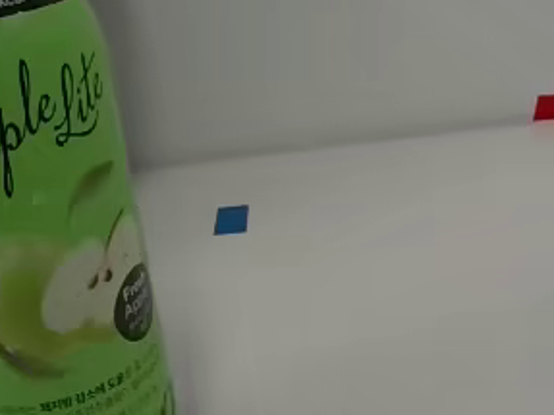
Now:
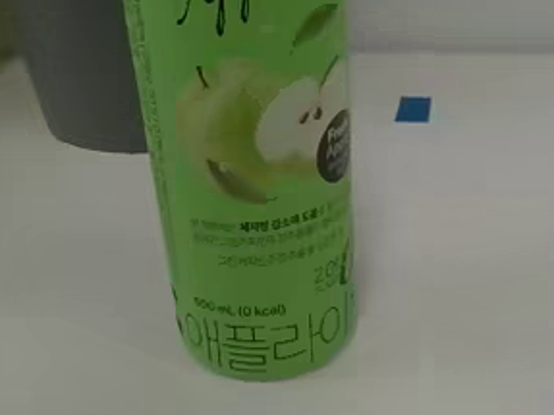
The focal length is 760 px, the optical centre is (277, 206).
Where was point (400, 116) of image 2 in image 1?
[218, 229]
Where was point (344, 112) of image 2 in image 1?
[139, 267]
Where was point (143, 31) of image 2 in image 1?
out of view
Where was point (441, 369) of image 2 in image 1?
out of view
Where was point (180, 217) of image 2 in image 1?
out of view
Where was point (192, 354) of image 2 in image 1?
out of view
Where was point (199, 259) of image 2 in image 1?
out of view
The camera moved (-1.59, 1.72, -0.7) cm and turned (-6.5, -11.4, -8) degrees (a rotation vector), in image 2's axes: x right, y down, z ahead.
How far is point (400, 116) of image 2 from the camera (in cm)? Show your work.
Same point in image 1: (218, 229)
Lens distortion: small
Without the rotation = (218, 229) rotated by (6.5, 11.4, 8) degrees = (373, 145)
Parallax in y = 145 - 116 = 29 px
Pixels from centre = 145 - 206 = -61 px
Depth = (focal length * move down - pixels from centre * move ahead) / parallax = (760 * 1.72 - (-61) * (-0.7)) / 29 = (1307.2 - 42.7) / 29 = 1264.5 / 29 = 43.6 cm
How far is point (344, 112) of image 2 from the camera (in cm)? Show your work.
Same point in image 1: (139, 267)
Lens distortion: small
Without the rotation = (139, 267) rotated by (6.5, 11.4, 8) degrees = (290, 171)
Parallax in y = 171 - 112 = 59 px
Pixels from centre = 171 - 206 = -35 px
Depth = (focal length * move down - pixels from centre * move ahead) / parallax = (760 * 1.72 - (-35) * (-0.7)) / 59 = (1307.2 - 24.5) / 59 = 1282.7 / 59 = 21.7 cm
